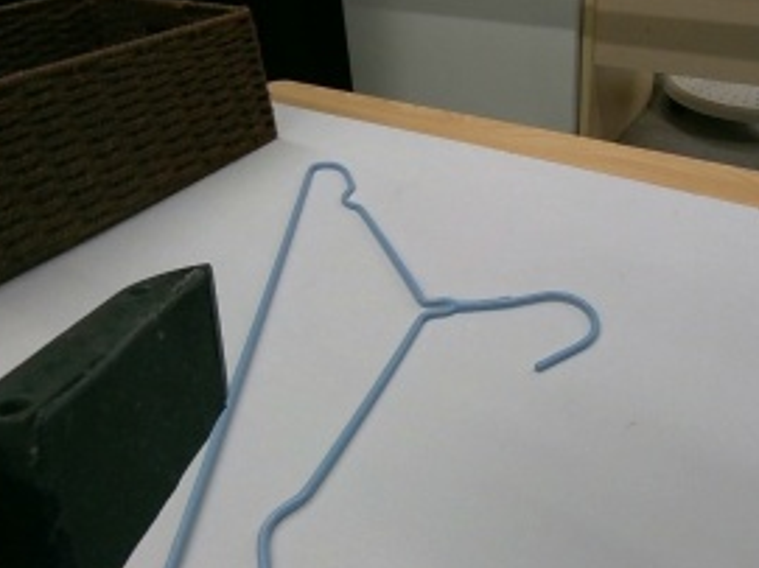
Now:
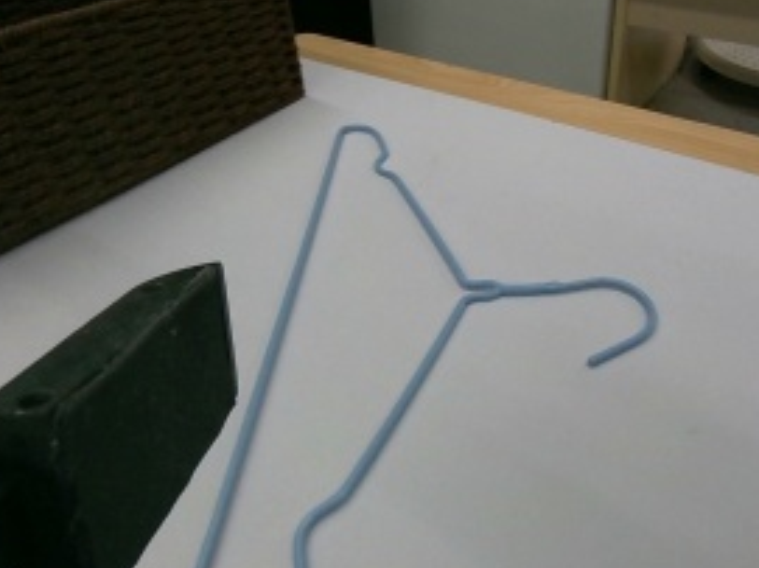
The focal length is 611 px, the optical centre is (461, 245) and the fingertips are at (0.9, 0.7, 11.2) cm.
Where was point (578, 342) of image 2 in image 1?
[526, 350]
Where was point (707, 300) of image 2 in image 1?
[647, 309]
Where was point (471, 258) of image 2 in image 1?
[430, 279]
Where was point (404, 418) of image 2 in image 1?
[363, 425]
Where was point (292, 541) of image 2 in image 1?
[256, 540]
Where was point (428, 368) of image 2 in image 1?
[386, 379]
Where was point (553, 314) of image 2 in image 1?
[504, 326]
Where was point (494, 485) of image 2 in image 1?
[445, 481]
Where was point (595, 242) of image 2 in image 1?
[545, 260]
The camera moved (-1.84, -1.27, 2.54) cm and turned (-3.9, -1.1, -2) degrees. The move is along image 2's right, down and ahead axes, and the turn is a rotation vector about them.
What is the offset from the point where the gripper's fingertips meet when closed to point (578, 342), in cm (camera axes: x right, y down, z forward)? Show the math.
Match in image 1: (526, 350)
Lens distortion: small
Corrected for the turn = (526, 350) rotated by (3.9, 1.1, 2) degrees = (534, 310)
Parallax in x = 534 - 578 = -44 px
Pixels from centre = 534 - 461 = 73 px
Depth = (focal length * move right - pixels from centre * move ahead) / parallax = (611 * (-1.84) - 73 * 2.54) / (-44) = (-1124.24 - 185.42) / (-44) = -1309.66 / (-44) = 29.8 cm
Right of the camera = (x - centre x) * depth / focal length = (578 - 461) * 29.8 / 611 = 5.7 cm
Down from the camera = (y - centre y) * depth / focal length = (342 - 245) * 29.8 / 611 = 4.7 cm
From the fingertips = (right, down, depth) - fingertips = (5.7, 4.7, 29.8) - (0.9, 0.7, 11.2) = (4.8, 4.0, 18.6) cm
If I closed now, would that point be between the fingertips? no
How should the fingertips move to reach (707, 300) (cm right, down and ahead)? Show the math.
Match in image 1: (647, 309)
Lens distortion: small
Corrected for the turn = (647, 309) rotated by (3.9, 1.1, 2) degrees = (657, 274)
Parallax in x = 657 - 707 = -50 px
Pixels from centre = 657 - 461 = 196 px
Depth = (focal length * move right - pixels from centre * move ahead) / parallax = (611 * (-1.84) - 196 * 2.54) / (-50) = (-1124.24 - 497.84) / (-50) = -1622.08 / (-50) = 32.4 cm
Right of the camera = (x - centre x) * depth / focal length = (707 - 461) * 32.4 / 611 = 13.0 cm
Down from the camera = (y - centre y) * depth / focal length = (300 - 245) * 32.4 / 611 = 2.9 cm
From the fingertips = (right, down, depth) - fingertips = (13.0, 2.9, 32.4) - (0.9, 0.7, 11.2) = (12.1, 2.2, 21.2) cm
If I closed now, would that point be between the fingertips? no
